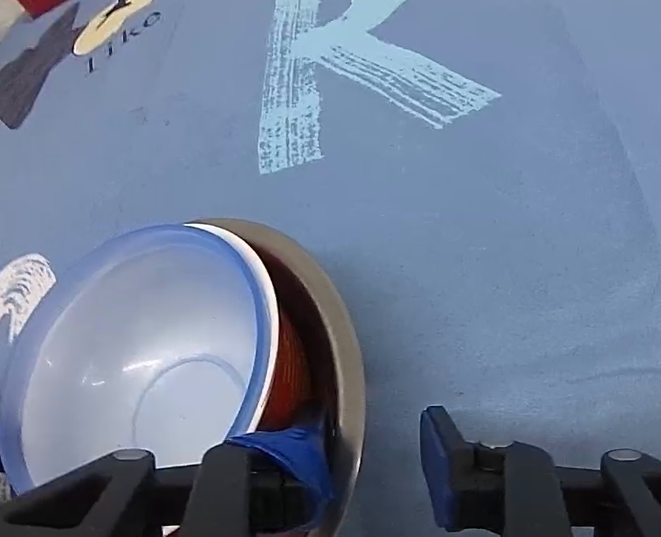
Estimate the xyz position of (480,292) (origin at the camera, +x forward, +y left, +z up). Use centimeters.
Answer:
(19.9, -5.2, -0.8)

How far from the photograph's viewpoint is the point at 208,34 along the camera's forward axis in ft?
1.281

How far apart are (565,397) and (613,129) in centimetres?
10.9

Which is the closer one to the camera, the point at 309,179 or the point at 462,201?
the point at 462,201

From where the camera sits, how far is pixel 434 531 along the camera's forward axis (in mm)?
164

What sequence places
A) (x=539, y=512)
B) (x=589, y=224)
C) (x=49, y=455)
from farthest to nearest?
1. (x=589, y=224)
2. (x=49, y=455)
3. (x=539, y=512)

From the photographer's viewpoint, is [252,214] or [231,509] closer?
[231,509]

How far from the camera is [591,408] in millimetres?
162

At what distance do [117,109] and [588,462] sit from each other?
376mm

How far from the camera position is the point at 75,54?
0.510 metres

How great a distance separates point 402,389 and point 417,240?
0.059 metres

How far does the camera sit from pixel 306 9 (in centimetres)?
35.0

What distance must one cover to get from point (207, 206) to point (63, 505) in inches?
8.89

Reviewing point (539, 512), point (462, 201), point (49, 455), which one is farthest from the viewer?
point (462, 201)

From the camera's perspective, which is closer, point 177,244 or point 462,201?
point 177,244

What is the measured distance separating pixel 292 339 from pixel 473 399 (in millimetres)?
75

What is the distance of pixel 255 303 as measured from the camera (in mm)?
139

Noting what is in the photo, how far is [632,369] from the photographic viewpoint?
162mm

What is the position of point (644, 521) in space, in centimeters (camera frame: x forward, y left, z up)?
(6.6, -4.1, -3.4)

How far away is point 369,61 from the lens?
0.292m

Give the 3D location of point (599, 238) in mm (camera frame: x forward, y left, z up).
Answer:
(188, -92, 11)

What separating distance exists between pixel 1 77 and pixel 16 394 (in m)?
0.611

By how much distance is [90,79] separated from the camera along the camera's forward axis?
45.2 cm
